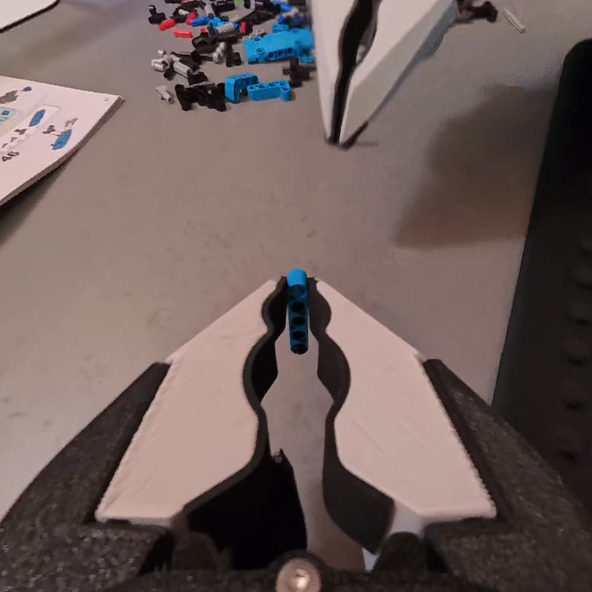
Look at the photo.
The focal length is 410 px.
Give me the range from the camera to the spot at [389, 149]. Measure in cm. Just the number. 28.5
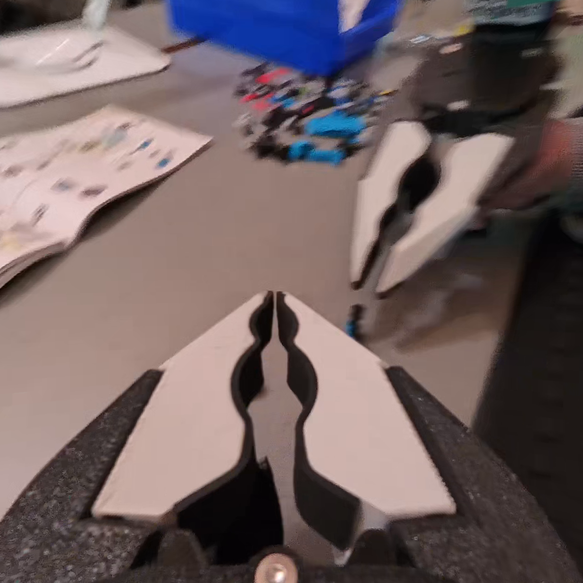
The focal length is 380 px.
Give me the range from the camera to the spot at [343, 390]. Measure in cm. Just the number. 8.7
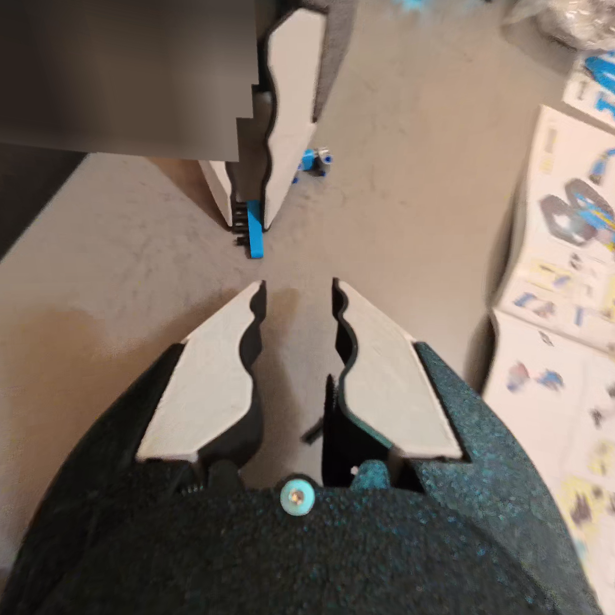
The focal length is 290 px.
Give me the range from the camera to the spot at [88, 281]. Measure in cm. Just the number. 16.9
